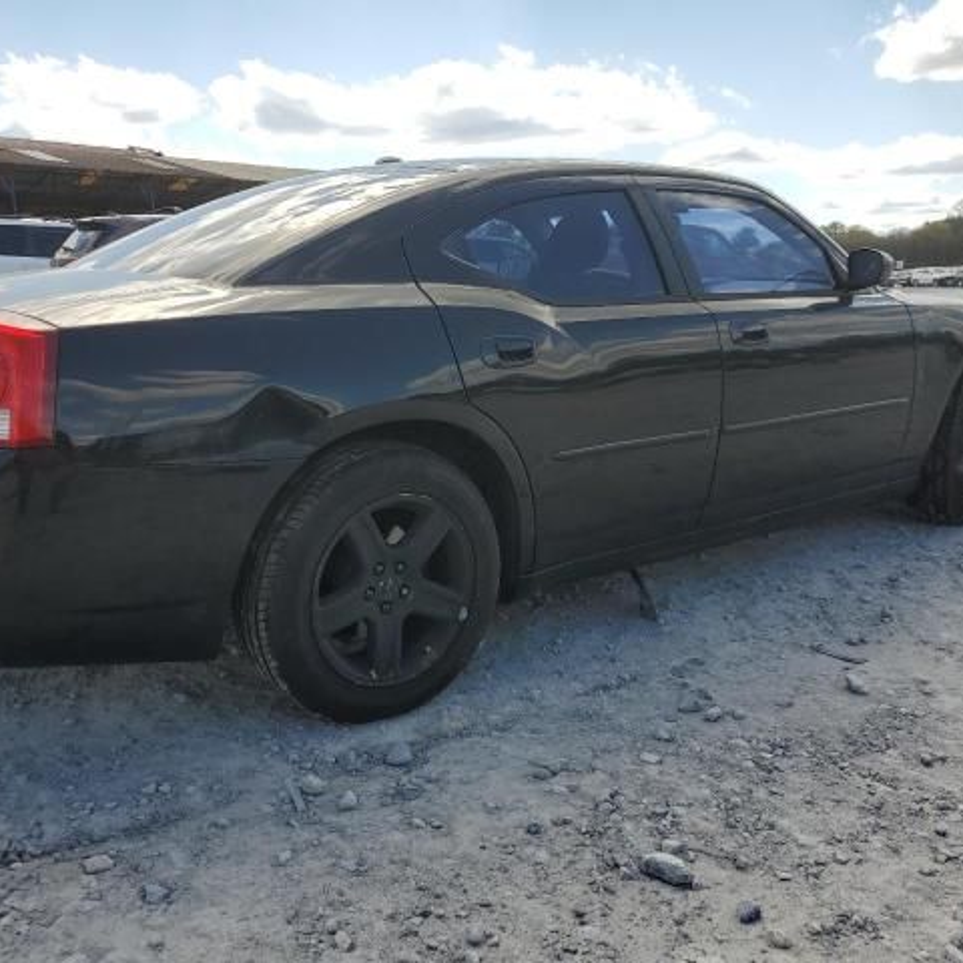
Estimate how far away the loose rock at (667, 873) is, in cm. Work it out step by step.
Opposite edges: (640, 858), (695, 880)
Physical size ≈ 12.2 cm
Size in pixels = sqrt((695 - 640)^2 + (880 - 858)^2) = 59 px
Focal length ≈ 1070 px
Distance from the camera = focal length * physical size / size in pixels = 1070 * 12.2 / 59 = 221.3 cm
